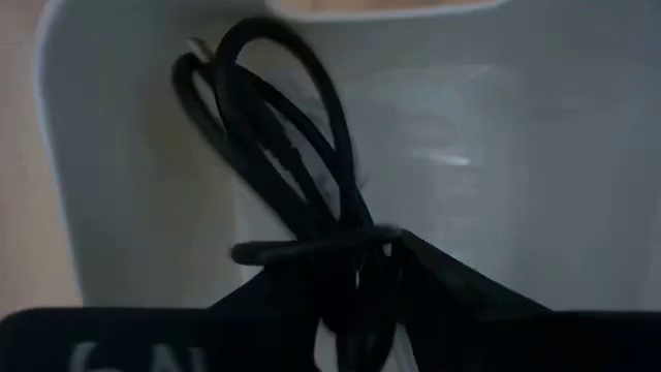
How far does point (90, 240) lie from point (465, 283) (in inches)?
3.94

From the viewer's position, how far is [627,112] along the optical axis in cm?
11.3

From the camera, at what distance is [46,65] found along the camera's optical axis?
0.091 meters

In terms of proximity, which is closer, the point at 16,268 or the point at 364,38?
the point at 364,38

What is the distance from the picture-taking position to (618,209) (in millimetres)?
120

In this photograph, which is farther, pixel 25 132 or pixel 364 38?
pixel 25 132

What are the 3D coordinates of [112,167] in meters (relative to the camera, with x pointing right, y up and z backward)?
(-0.065, 0.006, -0.097)

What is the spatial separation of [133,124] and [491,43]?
118 millimetres

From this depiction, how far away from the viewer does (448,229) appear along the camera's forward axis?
0.418 ft

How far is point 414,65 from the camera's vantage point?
0.115 m

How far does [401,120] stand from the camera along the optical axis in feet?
0.393

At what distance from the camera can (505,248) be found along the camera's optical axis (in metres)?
0.126

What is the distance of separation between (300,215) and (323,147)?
0.107 ft

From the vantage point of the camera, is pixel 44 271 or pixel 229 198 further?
pixel 44 271

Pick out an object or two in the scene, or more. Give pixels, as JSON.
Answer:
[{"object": "black cable", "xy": [279, 134]}]

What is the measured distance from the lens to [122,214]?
0.099 meters

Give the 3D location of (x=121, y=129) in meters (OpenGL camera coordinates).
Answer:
(-0.063, 0.018, -0.099)

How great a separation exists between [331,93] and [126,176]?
0.223 ft
